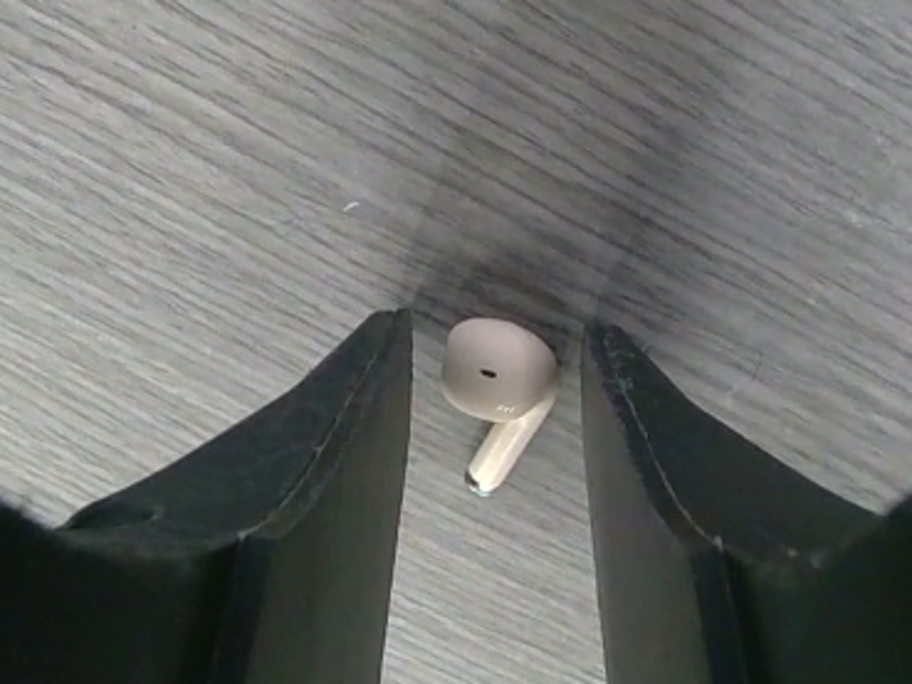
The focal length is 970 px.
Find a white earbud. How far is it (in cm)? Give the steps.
Position in the image: (498, 369)
Edge pixels: (458, 407), (549, 407)
Apparent size = 549 − 458 = 91 px
Real size ≈ 1.5 cm
Distance from the camera = focal length × real size ÷ apparent size = 970 × 1.5 ÷ 91 = 16.0 cm
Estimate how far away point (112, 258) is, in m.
0.157
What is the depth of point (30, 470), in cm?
17.7
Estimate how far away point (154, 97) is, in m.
0.146
